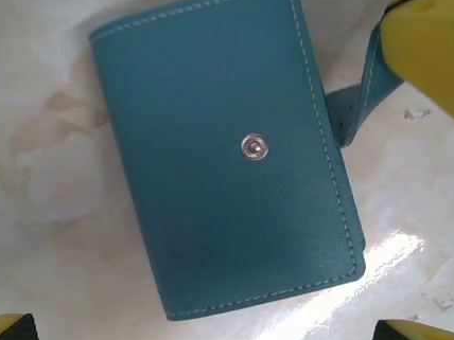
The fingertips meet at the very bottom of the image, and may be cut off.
The approach depth from the fingertips to the strap at (351, 108) is about 0.069 m.
The strap at (351, 108) lies to the gripper's right.
In the tool frame, the up-or-down offset from the tool line to the strap at (351, 108) is 0.034 m up.
